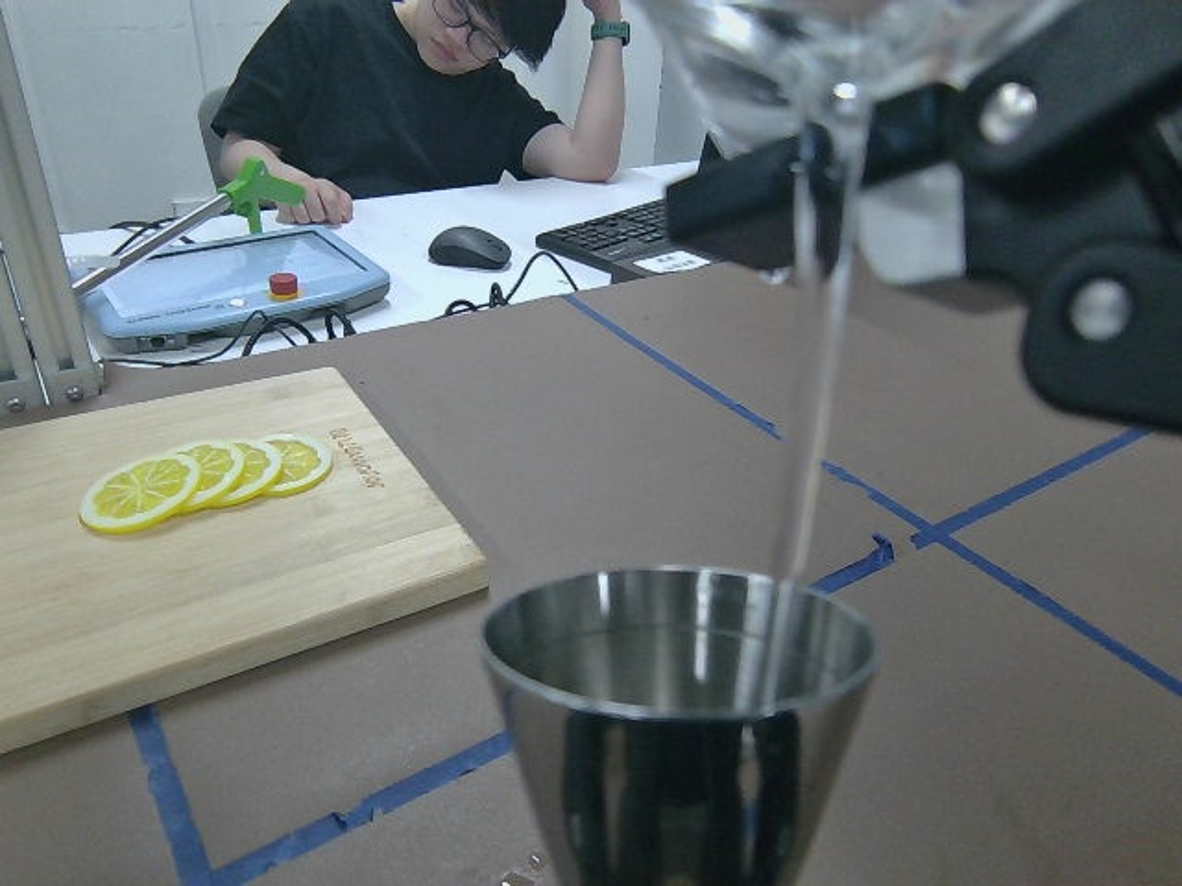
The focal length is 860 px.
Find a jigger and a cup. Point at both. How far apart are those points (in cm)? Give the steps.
Jigger: at (678, 722), depth ~ 9.5 cm
Cup: at (833, 45), depth ~ 8.5 cm
Gap across the image ~ 7.2 cm
Depth gap = 9.5 - 8.5 = 1.0 cm
Distance = sqrt(gap across the image**2 + depth gap**2) = sqrt(7.2**2 + 1.0**2) = 7.3 cm
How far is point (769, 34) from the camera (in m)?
0.089
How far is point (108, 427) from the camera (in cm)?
49.8
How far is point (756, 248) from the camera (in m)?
0.111
